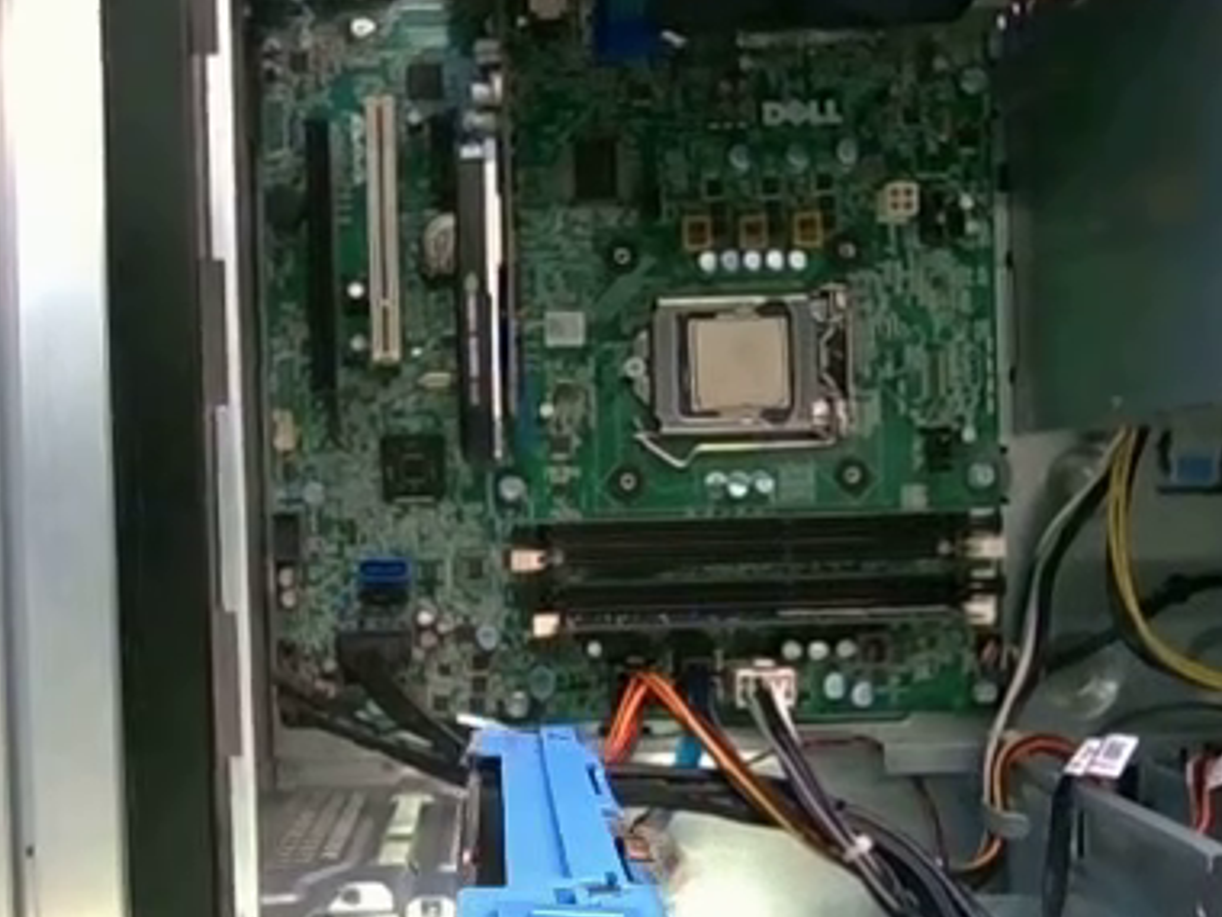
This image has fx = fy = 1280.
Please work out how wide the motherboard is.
0.244 m.
